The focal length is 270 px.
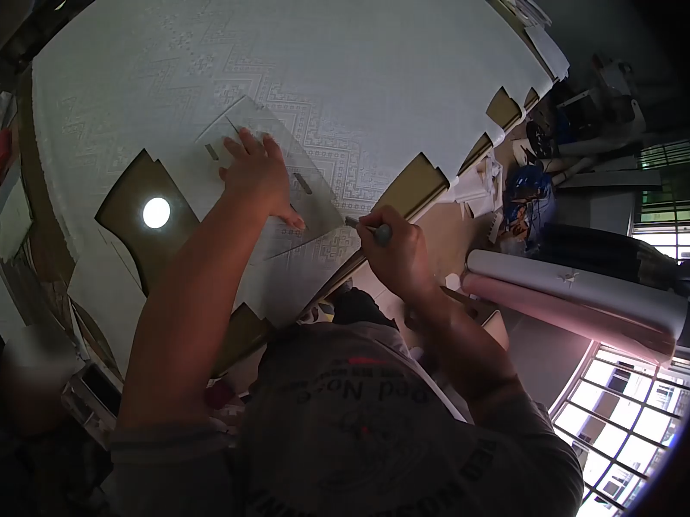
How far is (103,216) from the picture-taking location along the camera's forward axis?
0.321 meters

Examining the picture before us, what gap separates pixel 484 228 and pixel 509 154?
0.731 meters

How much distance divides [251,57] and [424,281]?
0.491 metres

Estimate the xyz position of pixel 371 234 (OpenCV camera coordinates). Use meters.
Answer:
(0.035, -0.031, 0.346)

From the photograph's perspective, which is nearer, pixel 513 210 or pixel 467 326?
pixel 467 326

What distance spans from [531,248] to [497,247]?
1.241 ft

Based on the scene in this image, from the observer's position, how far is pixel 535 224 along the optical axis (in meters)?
1.559

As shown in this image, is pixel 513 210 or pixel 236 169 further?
pixel 513 210

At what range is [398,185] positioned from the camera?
0.449 meters

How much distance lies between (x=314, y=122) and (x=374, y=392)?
0.420 metres

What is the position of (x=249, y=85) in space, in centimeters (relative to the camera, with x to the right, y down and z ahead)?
(-16.3, -31.1, 37.6)

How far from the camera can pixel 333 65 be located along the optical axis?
1.342ft

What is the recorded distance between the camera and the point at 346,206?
423 millimetres

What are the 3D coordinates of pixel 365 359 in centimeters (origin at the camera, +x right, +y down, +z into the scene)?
(3.0, 14.1, 35.1)

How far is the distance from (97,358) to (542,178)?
8.013ft

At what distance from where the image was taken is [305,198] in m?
0.408

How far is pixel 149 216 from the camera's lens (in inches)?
57.25

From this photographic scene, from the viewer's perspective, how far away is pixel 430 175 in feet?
1.533

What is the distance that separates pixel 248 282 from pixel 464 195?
148.7cm

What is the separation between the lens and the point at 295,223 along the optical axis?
0.393 metres
